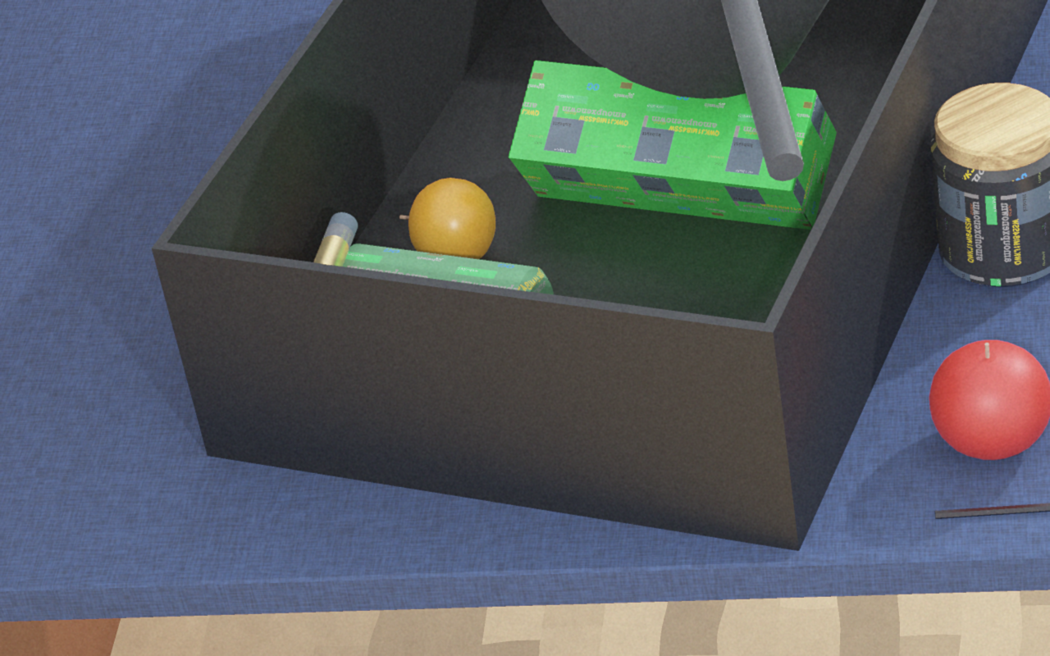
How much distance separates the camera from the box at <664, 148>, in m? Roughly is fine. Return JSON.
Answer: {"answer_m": 2.1}
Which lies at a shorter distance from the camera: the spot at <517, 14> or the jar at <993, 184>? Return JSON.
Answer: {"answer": "jar at <993, 184>"}
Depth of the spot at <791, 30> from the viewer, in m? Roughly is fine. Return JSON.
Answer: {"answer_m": 2.1}
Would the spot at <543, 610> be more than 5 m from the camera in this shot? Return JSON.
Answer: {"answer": false}
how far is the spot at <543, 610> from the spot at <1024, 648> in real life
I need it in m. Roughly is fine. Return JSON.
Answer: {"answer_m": 0.4}
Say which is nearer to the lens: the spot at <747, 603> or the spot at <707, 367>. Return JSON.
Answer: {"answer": "spot at <707, 367>"}
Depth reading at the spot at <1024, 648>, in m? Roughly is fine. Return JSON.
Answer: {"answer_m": 2.9}
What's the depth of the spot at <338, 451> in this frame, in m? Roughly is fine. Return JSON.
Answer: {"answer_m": 2.0}
